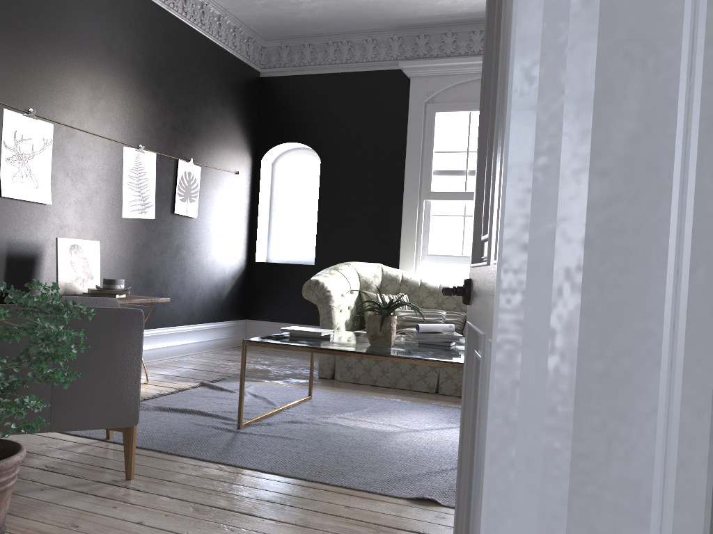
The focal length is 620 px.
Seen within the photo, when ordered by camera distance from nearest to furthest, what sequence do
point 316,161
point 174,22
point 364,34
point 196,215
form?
point 174,22 → point 196,215 → point 364,34 → point 316,161

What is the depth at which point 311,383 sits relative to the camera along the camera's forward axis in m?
4.84

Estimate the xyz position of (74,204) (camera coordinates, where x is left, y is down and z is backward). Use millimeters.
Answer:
(2372, -629, -5200)

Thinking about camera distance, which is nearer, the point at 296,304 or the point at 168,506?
the point at 168,506

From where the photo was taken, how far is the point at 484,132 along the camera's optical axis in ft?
5.76

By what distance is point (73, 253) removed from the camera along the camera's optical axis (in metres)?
4.83

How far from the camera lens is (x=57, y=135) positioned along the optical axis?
196 inches

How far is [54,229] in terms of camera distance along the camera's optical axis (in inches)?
197

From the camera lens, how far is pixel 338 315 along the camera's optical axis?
5.87 metres

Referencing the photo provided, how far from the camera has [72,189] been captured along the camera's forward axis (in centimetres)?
517

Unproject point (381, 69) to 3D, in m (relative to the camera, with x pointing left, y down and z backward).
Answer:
(-0.30, -2.51, -7.40)

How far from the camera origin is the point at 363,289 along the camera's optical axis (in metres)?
6.43

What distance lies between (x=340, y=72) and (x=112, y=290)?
4.19 meters

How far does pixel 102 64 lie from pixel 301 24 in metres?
2.71

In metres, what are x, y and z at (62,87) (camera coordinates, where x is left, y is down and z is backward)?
(2.39, -1.55, -5.01)

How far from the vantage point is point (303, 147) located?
8.02 meters

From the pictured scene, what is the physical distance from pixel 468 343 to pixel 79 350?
180 centimetres

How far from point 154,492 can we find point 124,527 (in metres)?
0.37

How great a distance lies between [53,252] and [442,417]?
3.37m

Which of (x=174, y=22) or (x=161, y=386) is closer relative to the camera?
(x=161, y=386)

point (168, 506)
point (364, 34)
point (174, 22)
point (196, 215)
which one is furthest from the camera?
point (364, 34)

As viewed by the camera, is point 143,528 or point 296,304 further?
point 296,304

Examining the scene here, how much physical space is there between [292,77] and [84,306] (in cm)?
611
